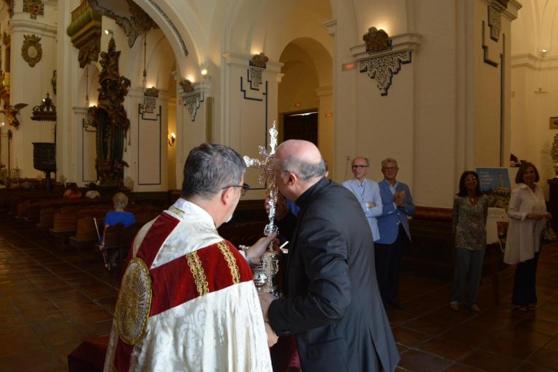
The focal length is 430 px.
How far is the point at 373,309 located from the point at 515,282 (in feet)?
10.8

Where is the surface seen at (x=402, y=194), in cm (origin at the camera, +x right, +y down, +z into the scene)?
(119, 8, 418)

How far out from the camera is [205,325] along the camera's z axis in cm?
117

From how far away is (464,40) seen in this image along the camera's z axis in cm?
517

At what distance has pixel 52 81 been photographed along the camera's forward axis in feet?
64.6

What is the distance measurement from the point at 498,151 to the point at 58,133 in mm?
15025

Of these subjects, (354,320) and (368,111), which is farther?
(368,111)

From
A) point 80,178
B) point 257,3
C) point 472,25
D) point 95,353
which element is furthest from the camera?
point 80,178

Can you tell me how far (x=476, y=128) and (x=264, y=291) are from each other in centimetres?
425

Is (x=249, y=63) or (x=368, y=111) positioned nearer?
(x=368, y=111)

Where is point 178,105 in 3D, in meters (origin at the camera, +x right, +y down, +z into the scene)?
(-2.34, -1.86, 10.04)

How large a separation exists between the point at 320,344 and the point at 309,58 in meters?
12.7

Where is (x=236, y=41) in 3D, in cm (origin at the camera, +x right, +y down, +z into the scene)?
(-84, -288, 859)

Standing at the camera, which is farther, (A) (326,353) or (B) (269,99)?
(B) (269,99)

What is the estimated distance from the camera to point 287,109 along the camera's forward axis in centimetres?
1453

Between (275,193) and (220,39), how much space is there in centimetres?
731

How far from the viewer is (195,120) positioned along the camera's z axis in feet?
30.7

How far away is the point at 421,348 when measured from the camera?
3316mm

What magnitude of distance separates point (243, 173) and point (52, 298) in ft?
14.0

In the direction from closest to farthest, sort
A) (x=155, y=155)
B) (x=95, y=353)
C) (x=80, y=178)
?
1. (x=95, y=353)
2. (x=155, y=155)
3. (x=80, y=178)

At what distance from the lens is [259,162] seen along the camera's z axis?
6.48 feet

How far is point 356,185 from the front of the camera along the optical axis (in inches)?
169

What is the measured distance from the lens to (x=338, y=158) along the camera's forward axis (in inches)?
247
